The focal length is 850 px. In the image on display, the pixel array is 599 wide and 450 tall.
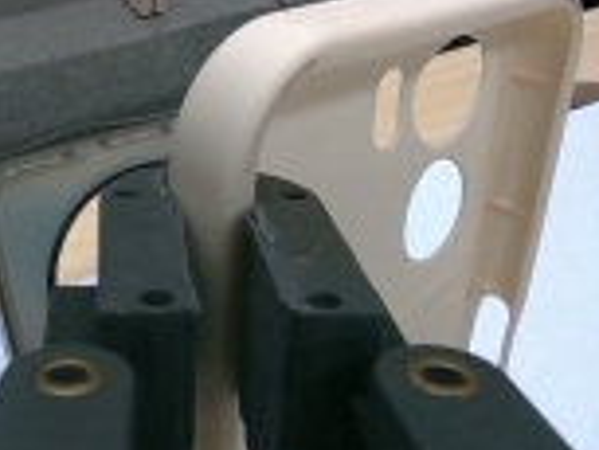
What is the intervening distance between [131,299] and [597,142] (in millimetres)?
426

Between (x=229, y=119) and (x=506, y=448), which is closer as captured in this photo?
(x=506, y=448)

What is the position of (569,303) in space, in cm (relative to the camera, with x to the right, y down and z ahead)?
(10.8, 3.2, 38.0)

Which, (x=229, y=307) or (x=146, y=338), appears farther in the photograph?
(x=229, y=307)

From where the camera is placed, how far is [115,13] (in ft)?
5.98

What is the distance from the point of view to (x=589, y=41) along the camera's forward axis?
0.58 metres

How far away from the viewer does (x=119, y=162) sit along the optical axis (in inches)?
7.28

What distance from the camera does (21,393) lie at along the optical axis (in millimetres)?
67

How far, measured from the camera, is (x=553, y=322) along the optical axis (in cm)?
37.1

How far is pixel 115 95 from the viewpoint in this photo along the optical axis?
1.60 m

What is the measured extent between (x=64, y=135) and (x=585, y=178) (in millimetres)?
1202

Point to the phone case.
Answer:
(397, 127)

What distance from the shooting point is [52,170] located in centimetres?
17.7

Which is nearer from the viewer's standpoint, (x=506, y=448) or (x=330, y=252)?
(x=506, y=448)

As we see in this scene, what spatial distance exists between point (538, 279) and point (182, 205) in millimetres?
307

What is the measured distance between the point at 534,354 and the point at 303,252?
0.937 ft

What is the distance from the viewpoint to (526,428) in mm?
69

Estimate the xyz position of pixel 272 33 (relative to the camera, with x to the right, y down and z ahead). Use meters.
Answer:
(-0.004, -0.024, 0.108)
